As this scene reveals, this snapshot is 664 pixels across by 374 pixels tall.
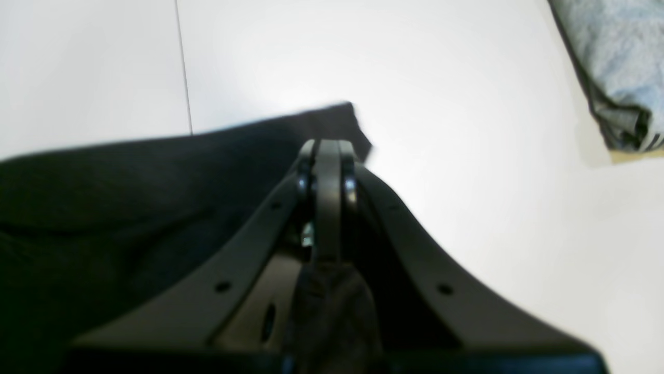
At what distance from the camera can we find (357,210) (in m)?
0.094

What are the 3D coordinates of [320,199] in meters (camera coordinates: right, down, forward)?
(-0.004, 0.004, 0.090)

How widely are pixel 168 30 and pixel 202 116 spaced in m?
0.076

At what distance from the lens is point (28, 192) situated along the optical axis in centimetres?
18.0

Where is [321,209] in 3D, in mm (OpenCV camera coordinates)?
(-4, 7, 90)

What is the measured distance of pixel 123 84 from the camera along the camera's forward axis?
0.699 ft

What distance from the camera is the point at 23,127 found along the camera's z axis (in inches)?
8.08

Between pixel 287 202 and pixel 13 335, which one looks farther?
pixel 13 335

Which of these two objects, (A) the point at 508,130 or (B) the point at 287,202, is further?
(A) the point at 508,130

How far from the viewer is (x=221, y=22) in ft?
0.737

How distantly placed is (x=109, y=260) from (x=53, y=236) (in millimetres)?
39

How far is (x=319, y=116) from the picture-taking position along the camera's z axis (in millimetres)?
217

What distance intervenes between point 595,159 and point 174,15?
354 mm

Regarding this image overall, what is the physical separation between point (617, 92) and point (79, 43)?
41.0cm

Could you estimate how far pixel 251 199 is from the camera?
0.187 m

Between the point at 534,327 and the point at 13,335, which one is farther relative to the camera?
the point at 13,335

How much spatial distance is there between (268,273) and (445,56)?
23.3 centimetres

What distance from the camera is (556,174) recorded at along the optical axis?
221 mm

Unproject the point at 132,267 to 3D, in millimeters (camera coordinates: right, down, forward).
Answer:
(-128, 51, 180)

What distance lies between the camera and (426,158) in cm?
21.8

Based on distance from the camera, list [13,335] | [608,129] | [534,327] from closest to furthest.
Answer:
[534,327] → [13,335] → [608,129]

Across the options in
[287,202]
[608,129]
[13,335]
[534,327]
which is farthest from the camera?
[608,129]

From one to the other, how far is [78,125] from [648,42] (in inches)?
17.38
